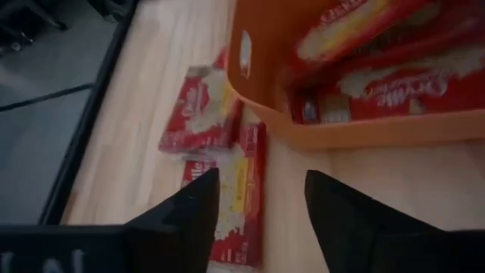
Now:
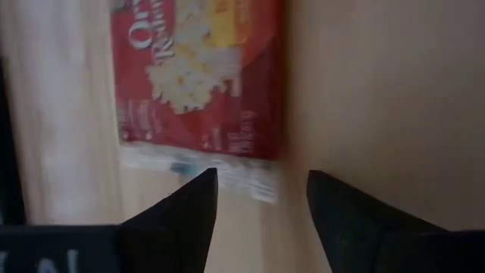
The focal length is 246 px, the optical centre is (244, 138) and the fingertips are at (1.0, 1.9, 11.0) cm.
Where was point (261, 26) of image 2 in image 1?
[256, 208]
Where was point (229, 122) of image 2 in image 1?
[236, 247]
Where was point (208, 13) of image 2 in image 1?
[233, 199]
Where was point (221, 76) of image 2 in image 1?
[235, 225]
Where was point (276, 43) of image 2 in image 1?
[259, 214]
